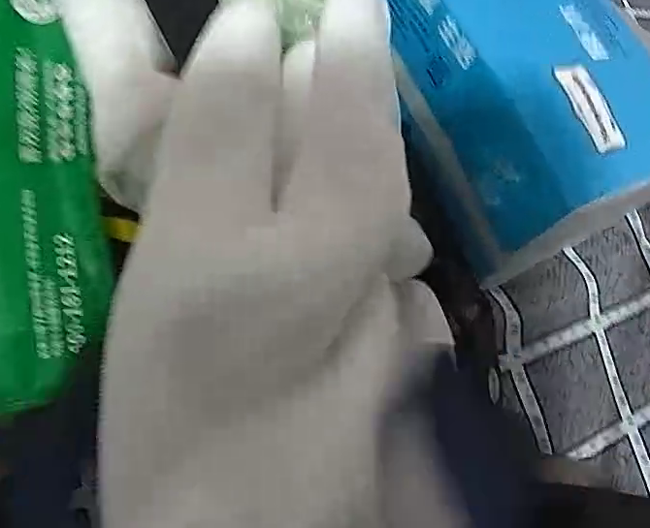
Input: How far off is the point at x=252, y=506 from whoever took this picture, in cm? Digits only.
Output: 8.2
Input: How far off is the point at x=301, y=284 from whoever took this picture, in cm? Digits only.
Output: 9.4
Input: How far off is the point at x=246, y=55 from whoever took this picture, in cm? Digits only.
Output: 11.4
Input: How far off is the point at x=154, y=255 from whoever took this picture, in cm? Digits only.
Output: 9.1
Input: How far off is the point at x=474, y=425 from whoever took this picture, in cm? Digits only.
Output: 9.1
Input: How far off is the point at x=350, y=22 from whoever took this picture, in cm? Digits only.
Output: 11.0
